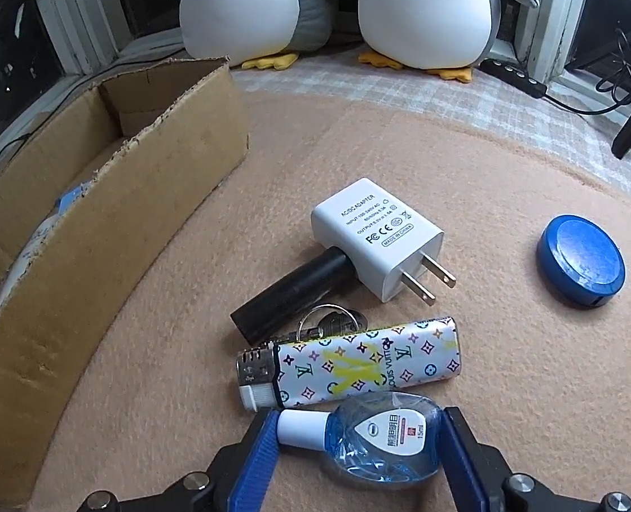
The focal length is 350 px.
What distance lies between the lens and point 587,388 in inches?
4.12

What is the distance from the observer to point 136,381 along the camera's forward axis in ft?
0.441

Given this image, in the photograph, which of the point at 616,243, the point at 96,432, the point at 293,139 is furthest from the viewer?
the point at 293,139

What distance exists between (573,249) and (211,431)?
178 millimetres

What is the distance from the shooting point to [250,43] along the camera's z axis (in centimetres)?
29.3

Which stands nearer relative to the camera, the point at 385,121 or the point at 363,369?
the point at 363,369

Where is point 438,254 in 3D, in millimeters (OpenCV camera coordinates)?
(52, -2, 144)

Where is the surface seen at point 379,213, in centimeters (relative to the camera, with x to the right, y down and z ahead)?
(2.6, -1.8, 14.1)

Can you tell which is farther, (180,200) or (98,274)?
(180,200)

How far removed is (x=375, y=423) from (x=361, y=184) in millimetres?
101

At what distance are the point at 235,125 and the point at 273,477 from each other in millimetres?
177

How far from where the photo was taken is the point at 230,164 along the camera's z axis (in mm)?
200

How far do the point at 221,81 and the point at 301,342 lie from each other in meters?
0.137

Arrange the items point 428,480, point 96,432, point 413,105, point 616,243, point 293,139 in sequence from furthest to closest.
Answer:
1. point 413,105
2. point 293,139
3. point 616,243
4. point 96,432
5. point 428,480

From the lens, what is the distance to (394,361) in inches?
4.44

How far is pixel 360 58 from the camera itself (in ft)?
0.963

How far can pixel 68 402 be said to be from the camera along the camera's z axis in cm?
13.2

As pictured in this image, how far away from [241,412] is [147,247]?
93mm

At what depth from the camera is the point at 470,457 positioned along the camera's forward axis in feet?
0.239

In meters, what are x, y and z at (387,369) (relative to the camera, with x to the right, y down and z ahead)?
(0.024, 0.039, 0.113)

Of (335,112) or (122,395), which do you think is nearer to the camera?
(122,395)

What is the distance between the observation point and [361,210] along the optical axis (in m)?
0.143

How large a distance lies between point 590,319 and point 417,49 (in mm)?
245
